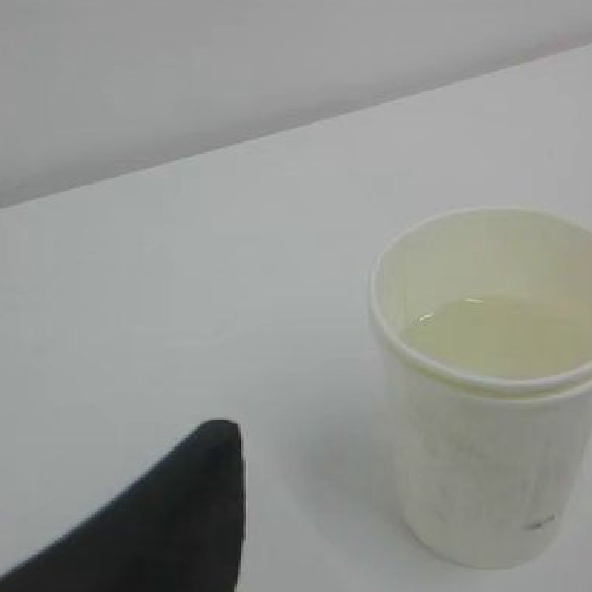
* **the cup left-right offset from the gripper axis:** right 1.7 cm
* **forward gripper travel left to the cup:** 5.8 cm
